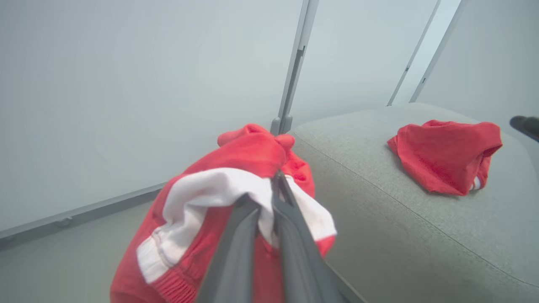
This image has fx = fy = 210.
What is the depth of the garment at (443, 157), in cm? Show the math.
Physical span ~ 12.2 cm
Edge pixels: (442, 193), (445, 122)
Span in the image = sqrt((445 - 442)**2 + (193 - 122)**2) = 71 px
Distance from the camera = focal length * physical span / span in the image = 210 * 12.2 / 71 = 36.1 cm
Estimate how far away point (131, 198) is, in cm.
62.7
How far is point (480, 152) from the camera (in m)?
0.30
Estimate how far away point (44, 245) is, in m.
0.47
